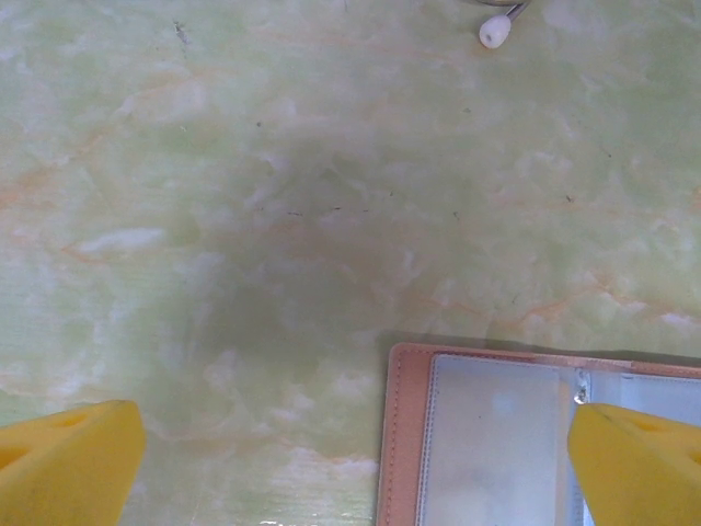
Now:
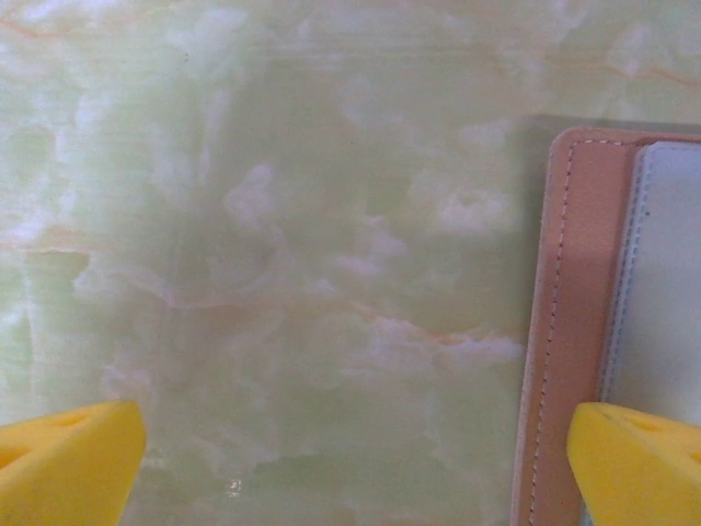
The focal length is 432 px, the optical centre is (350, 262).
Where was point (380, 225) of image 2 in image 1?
[299, 390]
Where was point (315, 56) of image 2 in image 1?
[266, 285]
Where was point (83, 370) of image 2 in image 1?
hidden
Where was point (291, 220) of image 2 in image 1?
[245, 386]
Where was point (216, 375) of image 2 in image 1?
[190, 485]
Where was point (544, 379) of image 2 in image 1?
[391, 485]
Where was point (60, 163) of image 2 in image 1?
[95, 344]
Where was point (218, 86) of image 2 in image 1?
[204, 300]
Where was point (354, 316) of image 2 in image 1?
[281, 446]
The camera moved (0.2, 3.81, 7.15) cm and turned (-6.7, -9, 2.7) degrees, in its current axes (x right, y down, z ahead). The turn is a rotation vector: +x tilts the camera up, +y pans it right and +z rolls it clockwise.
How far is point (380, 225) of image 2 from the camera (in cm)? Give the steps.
Match in image 1: (299, 390)
Lens distortion: small
With the camera's turn undone = (299, 390) rotated by (6.7, 9, -2.7) degrees = (372, 337)
Disparity in y = 337 − 225 = 112 px
Pixels from centre = 337 − 262 = 75 px
Depth = (focal length × move down − pixels from centre × move ahead) ÷ disparity = (432 × 3.81 − 75 × 7.15) ÷ 112 = (1645.92 − 536.25) ÷ 112 = 1109.67 ÷ 112 = 9.9 cm
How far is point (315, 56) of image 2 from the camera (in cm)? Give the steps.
Match in image 1: (266, 285)
Lens distortion: small
With the camera's turn undone = (266, 285) rotated by (6.7, 9, -2.7) degrees = (335, 237)
Disparity in y = 237 − 56 = 181 px
Pixels from centre = 237 − 262 = -25 px
Depth = (focal length × move down − pixels from centre × move ahead) ÷ disparity = (432 × 3.81 − (-25) × 7.15) ÷ 181 = (1645.92 − (-178.75)) ÷ 181 = 1824.67 ÷ 181 = 10.1 cm
